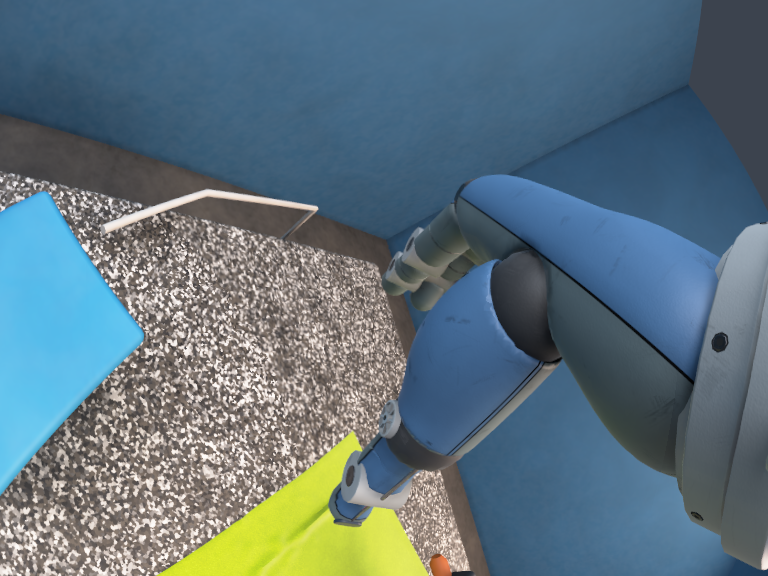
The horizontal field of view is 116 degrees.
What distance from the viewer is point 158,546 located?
0.287 metres

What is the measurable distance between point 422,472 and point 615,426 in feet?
2.458

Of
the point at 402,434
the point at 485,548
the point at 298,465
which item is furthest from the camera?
the point at 485,548

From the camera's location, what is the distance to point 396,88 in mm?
1468

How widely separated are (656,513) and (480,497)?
4.035 ft

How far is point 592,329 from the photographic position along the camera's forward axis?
0.269 feet

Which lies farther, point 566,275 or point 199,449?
point 199,449

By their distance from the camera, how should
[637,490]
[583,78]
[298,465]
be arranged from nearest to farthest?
[298,465]
[583,78]
[637,490]

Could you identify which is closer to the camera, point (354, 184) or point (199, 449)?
point (199, 449)

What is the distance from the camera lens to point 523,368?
0.368ft

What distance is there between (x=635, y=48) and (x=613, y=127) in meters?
0.702

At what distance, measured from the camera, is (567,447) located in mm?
2049

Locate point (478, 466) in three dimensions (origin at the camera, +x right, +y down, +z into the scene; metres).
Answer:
(0.648, 1.223, 2.349)

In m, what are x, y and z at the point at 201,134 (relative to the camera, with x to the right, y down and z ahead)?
(-0.757, -0.637, 1.361)

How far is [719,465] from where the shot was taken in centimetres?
4.7

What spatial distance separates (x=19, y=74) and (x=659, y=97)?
3.332m

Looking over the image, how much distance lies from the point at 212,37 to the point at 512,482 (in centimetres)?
283.6

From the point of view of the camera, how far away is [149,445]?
13.34 inches

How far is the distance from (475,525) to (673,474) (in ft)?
9.247

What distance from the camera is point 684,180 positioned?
70.08 inches

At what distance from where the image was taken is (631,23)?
1.236 meters

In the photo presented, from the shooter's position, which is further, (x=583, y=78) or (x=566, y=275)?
(x=583, y=78)

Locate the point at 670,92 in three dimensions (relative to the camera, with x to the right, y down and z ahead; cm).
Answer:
(194.1, -132.4, 181.0)
